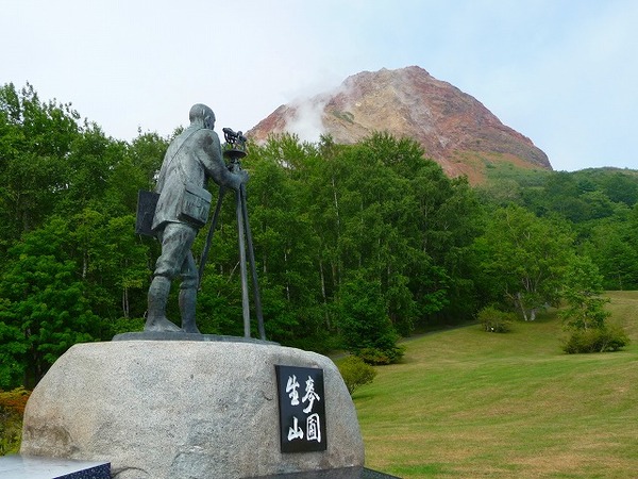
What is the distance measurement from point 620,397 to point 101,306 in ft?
62.4

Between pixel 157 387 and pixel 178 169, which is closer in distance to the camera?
pixel 157 387

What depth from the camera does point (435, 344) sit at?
3753 cm

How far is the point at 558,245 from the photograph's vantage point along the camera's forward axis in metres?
46.7

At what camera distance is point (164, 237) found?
6.65 metres

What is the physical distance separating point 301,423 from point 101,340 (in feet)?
64.3

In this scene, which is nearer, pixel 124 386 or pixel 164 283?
pixel 124 386

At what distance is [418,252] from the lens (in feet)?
136

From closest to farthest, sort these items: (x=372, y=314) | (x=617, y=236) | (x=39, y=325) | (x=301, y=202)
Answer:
(x=39, y=325) → (x=372, y=314) → (x=301, y=202) → (x=617, y=236)

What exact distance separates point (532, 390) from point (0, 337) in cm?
1796

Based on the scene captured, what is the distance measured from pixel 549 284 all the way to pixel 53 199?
110 ft

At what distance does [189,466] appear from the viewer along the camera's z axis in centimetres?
521

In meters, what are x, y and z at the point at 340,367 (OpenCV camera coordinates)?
(0.82, 4.79, 23.31)

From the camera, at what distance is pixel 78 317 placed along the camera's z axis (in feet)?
73.8

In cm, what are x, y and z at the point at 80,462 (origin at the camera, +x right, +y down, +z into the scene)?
(-197, 184, 516)

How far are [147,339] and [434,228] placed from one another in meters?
40.8

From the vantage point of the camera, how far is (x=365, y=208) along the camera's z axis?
3981cm

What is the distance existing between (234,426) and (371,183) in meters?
34.8

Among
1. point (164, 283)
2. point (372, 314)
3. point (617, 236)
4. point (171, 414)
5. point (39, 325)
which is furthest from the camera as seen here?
point (617, 236)

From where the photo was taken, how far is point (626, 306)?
44.3 meters

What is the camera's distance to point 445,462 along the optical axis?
10328 millimetres

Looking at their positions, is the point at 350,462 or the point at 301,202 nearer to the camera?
the point at 350,462

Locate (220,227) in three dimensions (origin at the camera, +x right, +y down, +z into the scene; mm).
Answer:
(-4822, -600, 30562)
